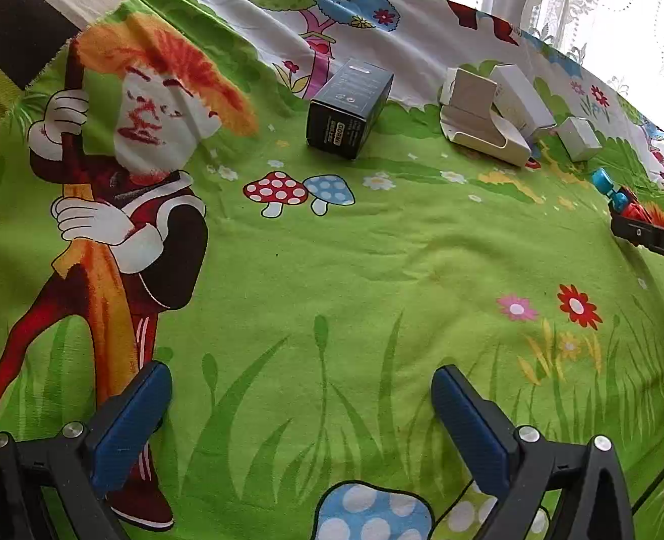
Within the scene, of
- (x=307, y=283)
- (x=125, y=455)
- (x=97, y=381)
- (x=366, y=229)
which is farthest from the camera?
(x=366, y=229)

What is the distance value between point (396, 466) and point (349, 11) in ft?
1.242

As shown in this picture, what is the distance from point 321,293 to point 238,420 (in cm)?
6.5

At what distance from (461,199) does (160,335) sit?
7.56 inches

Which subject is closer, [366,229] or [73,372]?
[73,372]

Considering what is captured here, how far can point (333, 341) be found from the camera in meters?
0.123

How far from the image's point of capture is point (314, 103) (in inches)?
6.99

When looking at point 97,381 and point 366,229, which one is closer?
point 97,381

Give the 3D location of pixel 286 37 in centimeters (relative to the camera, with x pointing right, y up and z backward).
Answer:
(-3.7, 21.8, -23.0)

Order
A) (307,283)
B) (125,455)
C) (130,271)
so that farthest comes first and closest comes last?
(307,283)
(130,271)
(125,455)

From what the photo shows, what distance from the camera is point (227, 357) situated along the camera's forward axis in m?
0.114

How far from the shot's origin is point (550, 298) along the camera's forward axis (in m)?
0.148

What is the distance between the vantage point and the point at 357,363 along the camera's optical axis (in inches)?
4.64

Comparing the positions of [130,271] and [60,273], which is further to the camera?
[130,271]

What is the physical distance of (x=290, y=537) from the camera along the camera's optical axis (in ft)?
0.243

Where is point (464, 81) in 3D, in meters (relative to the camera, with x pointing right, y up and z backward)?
(0.127, 0.173, -0.230)

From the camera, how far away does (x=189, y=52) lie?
0.483ft

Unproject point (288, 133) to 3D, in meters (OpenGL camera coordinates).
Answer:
(-0.030, 0.099, -0.210)

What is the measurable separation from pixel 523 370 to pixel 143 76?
0.238 meters

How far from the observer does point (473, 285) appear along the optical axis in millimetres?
148

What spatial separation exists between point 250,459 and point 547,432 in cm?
12.6

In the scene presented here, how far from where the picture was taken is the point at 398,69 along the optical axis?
0.264m

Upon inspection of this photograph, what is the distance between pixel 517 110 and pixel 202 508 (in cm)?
38.5
